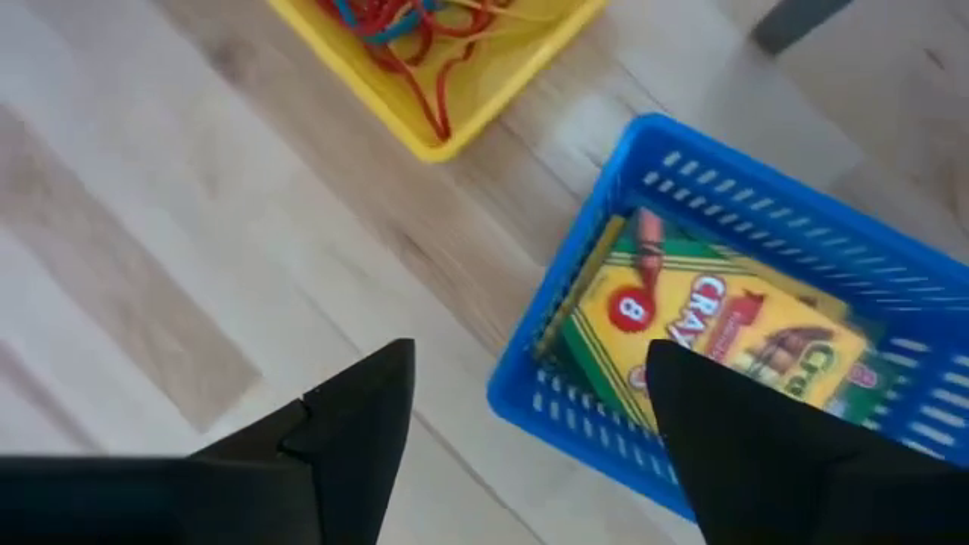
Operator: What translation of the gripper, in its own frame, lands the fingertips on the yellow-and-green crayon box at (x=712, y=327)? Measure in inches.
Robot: right: 2.9 inches, down: 1.0 inches and forward: 2.6 inches
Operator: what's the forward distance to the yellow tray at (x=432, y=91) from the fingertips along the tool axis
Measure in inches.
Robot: 5.4 inches
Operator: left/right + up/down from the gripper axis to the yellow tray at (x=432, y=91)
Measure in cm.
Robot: left: 3.5 centimeters and up: 5.5 centimeters
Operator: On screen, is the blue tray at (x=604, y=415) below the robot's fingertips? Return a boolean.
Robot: true
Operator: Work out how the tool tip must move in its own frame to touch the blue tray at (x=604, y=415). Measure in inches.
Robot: right: 1.4 inches, down: 2.5 inches and forward: 2.6 inches
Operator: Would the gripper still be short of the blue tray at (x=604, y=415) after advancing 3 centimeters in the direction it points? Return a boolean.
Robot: true
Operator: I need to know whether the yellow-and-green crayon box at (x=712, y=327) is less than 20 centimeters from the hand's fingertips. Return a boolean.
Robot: true
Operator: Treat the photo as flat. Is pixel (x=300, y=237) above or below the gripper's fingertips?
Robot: above
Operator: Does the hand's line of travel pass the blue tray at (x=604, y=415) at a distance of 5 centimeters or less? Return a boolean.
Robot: false
